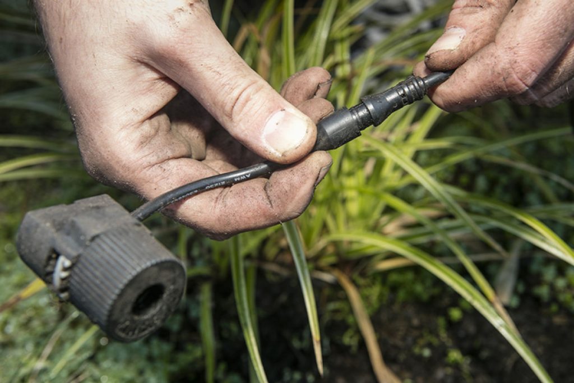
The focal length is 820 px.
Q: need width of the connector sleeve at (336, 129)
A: 0.6 in.
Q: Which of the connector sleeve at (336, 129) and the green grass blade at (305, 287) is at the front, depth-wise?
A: The connector sleeve.
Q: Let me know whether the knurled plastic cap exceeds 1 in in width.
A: Yes.
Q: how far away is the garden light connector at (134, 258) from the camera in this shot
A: 12.0 in.
